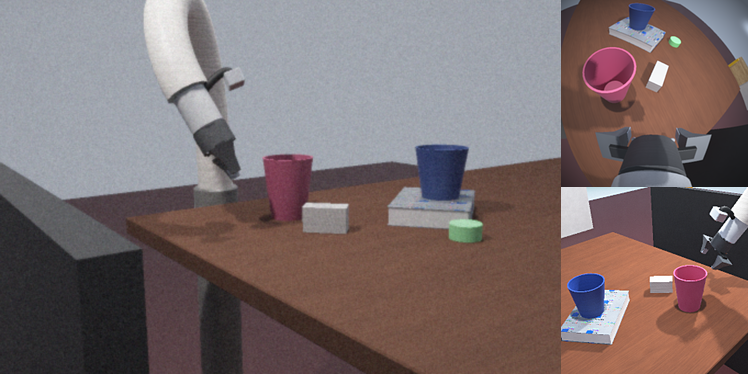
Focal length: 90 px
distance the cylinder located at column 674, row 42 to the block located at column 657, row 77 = 204 millimetres
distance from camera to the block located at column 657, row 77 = 221 millimetres
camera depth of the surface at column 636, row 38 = 263 millimetres
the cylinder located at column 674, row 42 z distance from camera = 323 millimetres
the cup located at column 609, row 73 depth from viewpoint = 193 millimetres
